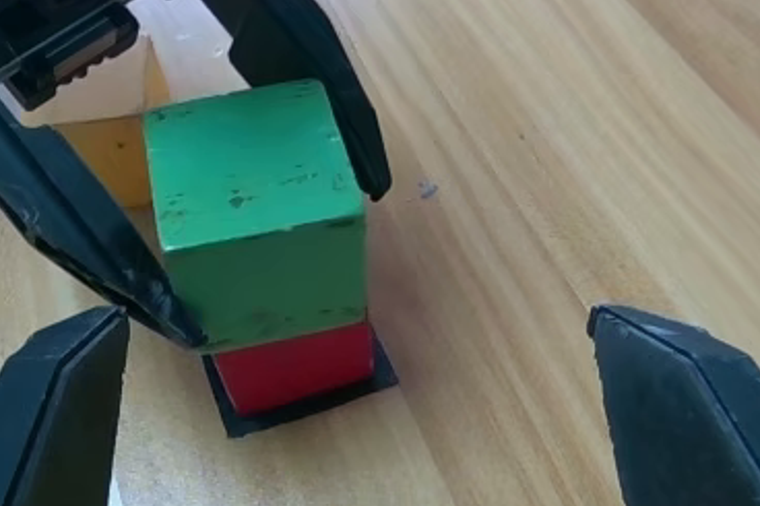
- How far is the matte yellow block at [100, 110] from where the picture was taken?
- 24.9 centimetres
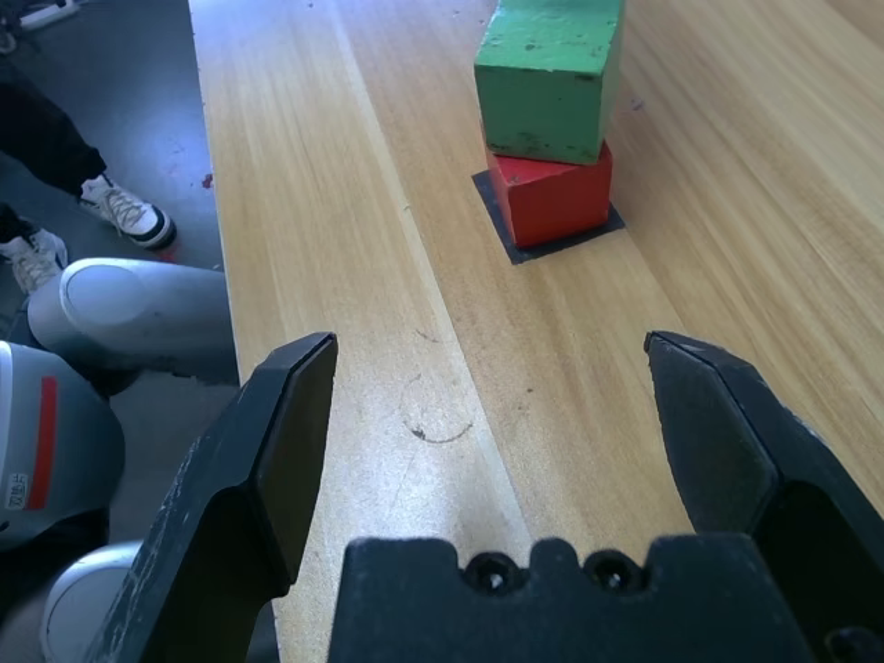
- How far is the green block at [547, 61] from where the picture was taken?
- 16.6 centimetres
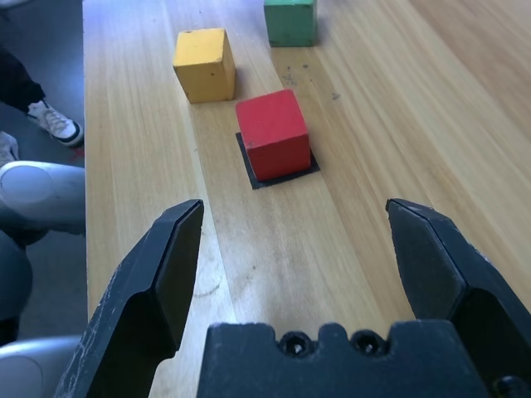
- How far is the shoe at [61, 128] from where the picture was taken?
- 134.3 centimetres
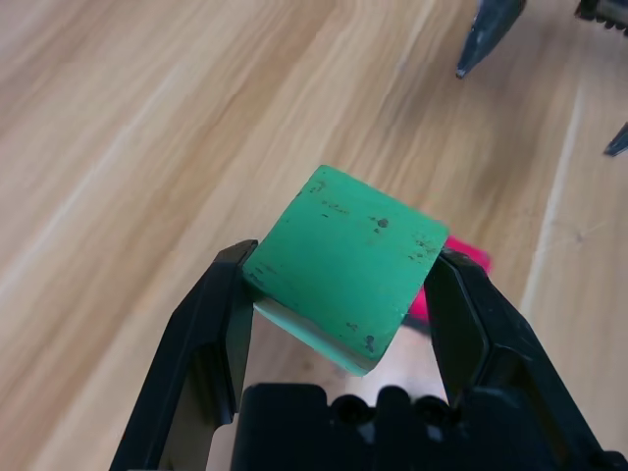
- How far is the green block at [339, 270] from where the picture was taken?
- 9.7 centimetres
